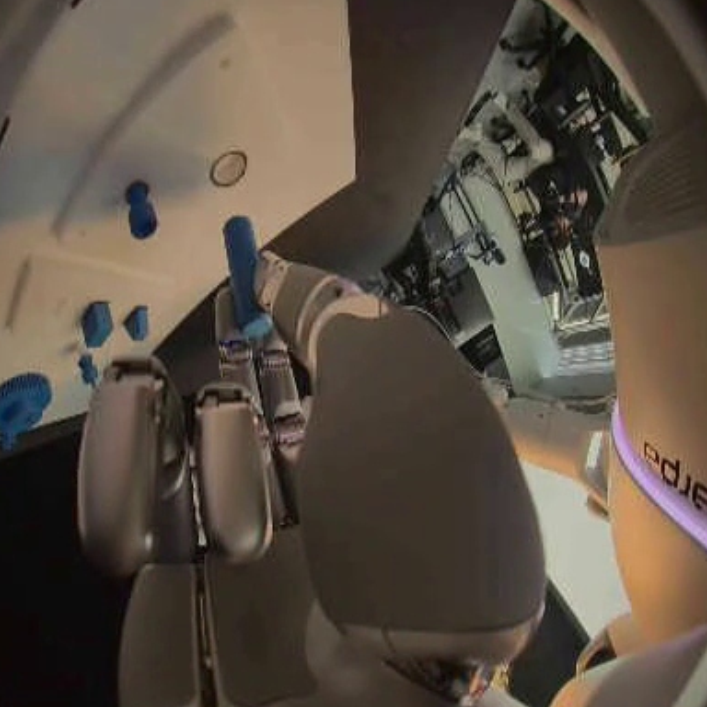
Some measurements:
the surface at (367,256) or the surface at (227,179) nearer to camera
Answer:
the surface at (227,179)
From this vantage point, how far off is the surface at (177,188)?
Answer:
10.0 cm
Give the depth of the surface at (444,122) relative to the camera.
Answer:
20.4 cm
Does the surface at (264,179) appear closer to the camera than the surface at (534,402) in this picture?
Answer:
yes
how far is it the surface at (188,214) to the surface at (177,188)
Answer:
2.2 cm
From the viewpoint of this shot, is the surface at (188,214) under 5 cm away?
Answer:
no
